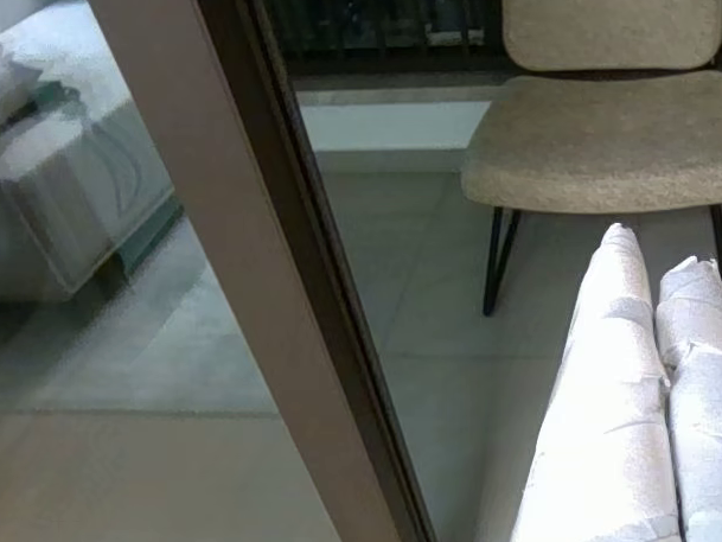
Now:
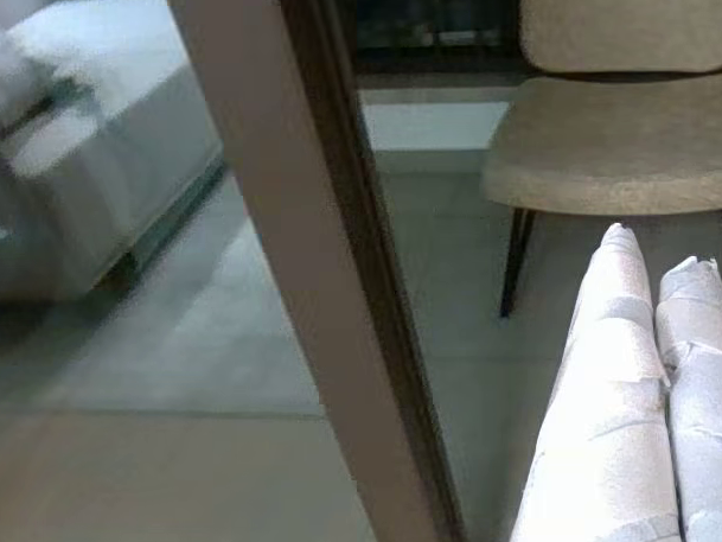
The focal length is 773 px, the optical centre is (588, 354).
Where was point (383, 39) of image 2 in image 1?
[370, 40]
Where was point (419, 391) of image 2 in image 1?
[373, 389]
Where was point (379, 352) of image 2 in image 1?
[327, 350]
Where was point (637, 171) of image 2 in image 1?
[615, 169]
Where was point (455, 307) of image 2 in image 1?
[440, 306]
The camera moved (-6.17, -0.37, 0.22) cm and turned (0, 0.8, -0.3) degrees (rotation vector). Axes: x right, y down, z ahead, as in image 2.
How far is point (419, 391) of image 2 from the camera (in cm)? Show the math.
Same point in image 1: (373, 389)
Lens distortion: small
Without the rotation = (373, 389) rotated by (0, -0.8, 0.3) degrees = (361, 388)
Shift in x = 361 - 419 = -58 px
Pixels from centre = 361 - 588 = -227 px
Depth = (focal length * move right - pixels from centre * move ahead) / shift = (773 * (-6.17) - (-227) * 0.22) / (-58) = (-4769.41 - (-49.94)) / (-58) = -4719.47 / (-58) = 81.4 cm
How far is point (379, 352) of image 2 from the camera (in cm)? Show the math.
Same point in image 1: (327, 350)
Lens distortion: small
Without the rotation = (327, 350) rotated by (0, -0.8, 0.3) degrees = (315, 349)
Shift in x = 315 - 379 = -64 px
Pixels from centre = 315 - 588 = -273 px
Depth = (focal length * move right - pixels from centre * move ahead) / shift = (773 * (-6.17) - (-273) * 0.22) / (-64) = (-4769.41 - (-60.06)) / (-64) = -4709.35 / (-64) = 73.6 cm
